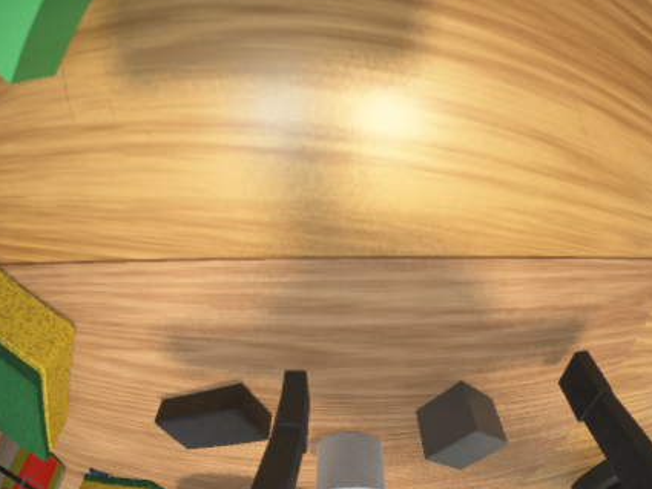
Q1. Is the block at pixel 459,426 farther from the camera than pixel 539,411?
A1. No.

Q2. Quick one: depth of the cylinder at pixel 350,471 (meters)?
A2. 0.110 meters.

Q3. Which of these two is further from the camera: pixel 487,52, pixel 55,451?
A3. Pixel 55,451.

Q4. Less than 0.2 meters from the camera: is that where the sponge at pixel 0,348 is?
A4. Yes.

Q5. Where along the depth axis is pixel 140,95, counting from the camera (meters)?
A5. 0.069 meters.

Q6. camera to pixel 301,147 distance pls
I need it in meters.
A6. 0.076 meters.

